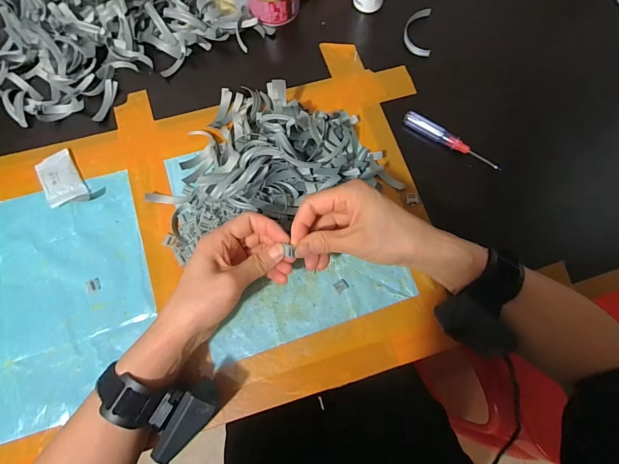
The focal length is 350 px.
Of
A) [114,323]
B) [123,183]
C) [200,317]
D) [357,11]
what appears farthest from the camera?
[357,11]

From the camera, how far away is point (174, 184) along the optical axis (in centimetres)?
39.9

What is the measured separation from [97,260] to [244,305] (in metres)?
0.165

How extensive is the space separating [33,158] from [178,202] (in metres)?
0.189

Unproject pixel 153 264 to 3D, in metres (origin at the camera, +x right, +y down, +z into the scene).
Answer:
(-0.164, 0.035, 0.369)

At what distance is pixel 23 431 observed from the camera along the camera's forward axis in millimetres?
327

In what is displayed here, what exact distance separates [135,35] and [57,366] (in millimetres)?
385

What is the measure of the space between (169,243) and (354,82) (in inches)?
11.37

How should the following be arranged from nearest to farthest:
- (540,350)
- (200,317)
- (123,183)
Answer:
(200,317) < (540,350) < (123,183)

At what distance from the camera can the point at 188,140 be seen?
41.6 centimetres

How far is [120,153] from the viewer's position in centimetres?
40.8

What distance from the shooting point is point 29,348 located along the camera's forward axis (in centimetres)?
34.9

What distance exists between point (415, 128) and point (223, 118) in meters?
0.229

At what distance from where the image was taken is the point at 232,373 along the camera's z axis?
0.344m

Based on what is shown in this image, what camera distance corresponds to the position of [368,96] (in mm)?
425

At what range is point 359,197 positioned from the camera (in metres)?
0.301

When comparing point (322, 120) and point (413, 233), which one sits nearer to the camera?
point (413, 233)

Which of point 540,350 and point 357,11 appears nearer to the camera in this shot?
point 540,350

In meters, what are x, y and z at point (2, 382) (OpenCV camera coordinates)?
(-0.297, 0.146, 0.341)

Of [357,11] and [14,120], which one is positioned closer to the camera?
[14,120]

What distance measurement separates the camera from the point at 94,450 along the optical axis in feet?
0.900

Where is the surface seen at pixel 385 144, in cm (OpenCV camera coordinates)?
(8.9, -10.2, 41.1)

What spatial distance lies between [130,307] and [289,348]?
16.8 cm
